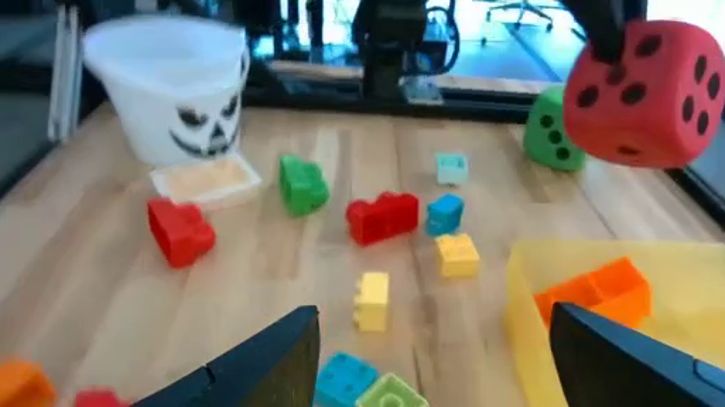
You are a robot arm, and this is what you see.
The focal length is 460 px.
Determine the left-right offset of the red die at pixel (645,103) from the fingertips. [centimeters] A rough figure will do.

15 cm right, roughly.

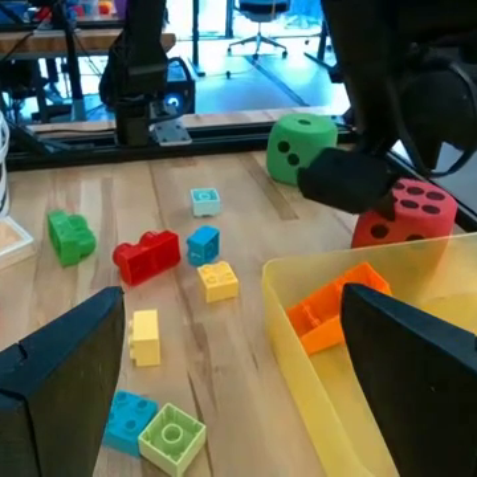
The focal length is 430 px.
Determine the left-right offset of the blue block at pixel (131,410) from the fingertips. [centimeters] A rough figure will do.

6 cm left, roughly.

